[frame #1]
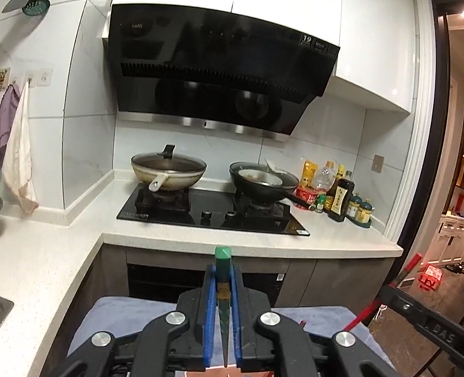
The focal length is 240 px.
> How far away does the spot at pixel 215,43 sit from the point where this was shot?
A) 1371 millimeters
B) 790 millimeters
B
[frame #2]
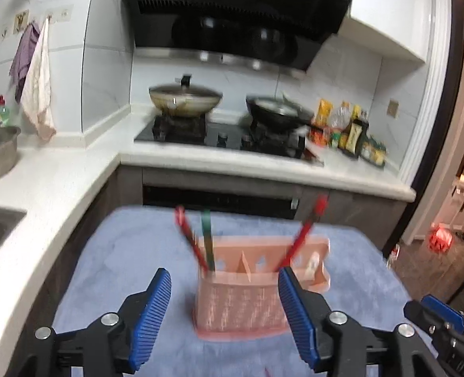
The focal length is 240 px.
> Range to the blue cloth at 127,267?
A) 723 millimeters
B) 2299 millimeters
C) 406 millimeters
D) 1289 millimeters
C
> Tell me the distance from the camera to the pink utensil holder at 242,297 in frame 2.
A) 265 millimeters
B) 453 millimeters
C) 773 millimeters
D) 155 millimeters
A
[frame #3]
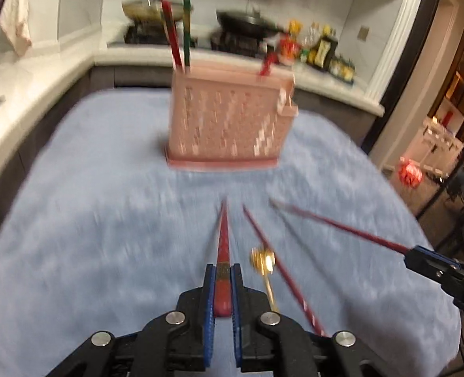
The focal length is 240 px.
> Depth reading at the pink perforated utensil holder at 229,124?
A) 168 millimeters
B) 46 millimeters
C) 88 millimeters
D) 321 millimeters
D
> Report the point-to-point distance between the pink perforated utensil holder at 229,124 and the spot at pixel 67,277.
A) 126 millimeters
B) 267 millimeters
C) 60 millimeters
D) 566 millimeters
B
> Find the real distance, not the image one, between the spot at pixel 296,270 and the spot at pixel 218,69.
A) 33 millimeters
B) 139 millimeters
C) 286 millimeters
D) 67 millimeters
C
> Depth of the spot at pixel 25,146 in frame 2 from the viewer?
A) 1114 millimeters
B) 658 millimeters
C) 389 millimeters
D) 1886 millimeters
B
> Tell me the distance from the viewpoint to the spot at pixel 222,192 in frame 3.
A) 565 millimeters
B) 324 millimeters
B
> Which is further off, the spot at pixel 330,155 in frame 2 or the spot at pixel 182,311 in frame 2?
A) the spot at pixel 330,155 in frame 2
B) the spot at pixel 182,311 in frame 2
A
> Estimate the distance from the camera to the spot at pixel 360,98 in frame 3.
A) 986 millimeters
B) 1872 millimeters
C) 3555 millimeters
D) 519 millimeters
A
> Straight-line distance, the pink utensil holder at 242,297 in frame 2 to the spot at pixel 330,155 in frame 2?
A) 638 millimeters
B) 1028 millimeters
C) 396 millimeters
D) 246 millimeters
B
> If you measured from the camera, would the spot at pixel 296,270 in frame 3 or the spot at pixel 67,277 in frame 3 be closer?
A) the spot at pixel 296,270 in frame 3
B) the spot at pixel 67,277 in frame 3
B
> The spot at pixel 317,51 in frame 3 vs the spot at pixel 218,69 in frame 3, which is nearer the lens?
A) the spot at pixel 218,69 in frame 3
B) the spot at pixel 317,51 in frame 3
A
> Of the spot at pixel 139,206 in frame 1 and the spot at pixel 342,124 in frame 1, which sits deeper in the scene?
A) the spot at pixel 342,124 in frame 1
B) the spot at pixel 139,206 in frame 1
A
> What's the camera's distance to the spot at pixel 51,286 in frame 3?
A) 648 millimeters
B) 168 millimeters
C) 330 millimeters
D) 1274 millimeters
B
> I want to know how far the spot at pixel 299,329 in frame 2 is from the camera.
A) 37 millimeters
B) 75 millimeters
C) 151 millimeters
B
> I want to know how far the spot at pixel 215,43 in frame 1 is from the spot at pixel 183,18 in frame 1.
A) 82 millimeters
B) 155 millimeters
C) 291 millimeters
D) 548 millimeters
B
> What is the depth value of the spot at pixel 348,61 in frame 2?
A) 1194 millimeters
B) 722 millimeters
A
